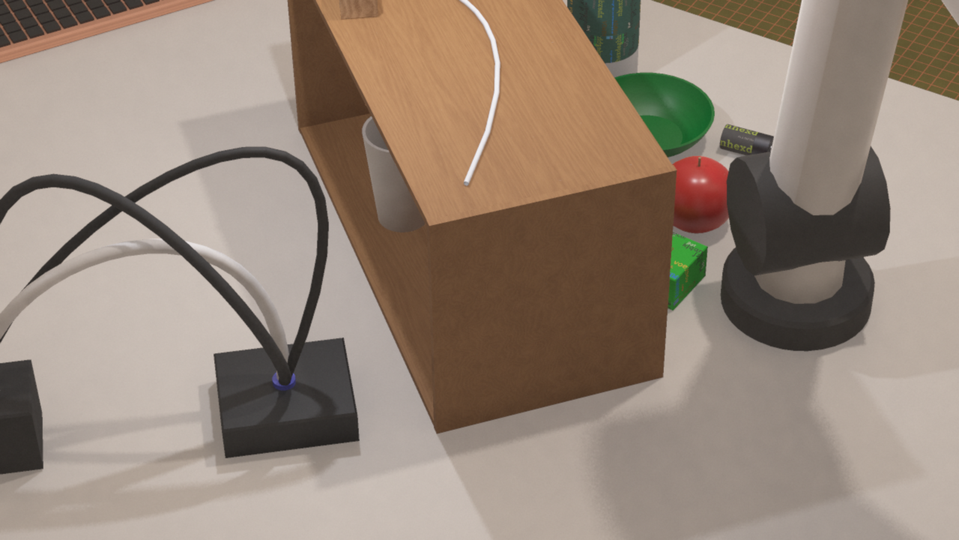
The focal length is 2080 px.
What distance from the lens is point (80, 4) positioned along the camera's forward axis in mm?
2286

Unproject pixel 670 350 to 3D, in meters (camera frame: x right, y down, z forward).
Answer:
(0.173, 0.073, 1.882)

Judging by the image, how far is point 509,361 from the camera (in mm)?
1778

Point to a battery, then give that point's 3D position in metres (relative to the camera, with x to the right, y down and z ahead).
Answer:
(745,141), at (0.266, -0.129, 2.079)

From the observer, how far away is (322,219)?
1.726m

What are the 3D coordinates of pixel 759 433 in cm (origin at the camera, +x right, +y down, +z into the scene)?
(24.3, 14.2, 180.1)

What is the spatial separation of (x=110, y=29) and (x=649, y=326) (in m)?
0.786

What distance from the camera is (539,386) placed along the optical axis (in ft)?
5.939

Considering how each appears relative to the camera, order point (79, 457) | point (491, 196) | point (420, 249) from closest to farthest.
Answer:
point (491, 196) < point (79, 457) < point (420, 249)

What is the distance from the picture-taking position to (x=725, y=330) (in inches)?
74.85

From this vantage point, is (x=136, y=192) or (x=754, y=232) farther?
(x=754, y=232)

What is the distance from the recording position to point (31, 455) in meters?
1.764

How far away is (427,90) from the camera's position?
5.870ft

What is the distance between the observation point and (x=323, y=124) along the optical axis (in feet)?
6.994

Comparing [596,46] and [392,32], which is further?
[596,46]

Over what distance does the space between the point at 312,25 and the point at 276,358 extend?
1.430ft

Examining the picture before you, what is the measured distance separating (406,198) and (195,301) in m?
0.220

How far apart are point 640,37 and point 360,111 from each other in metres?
0.331
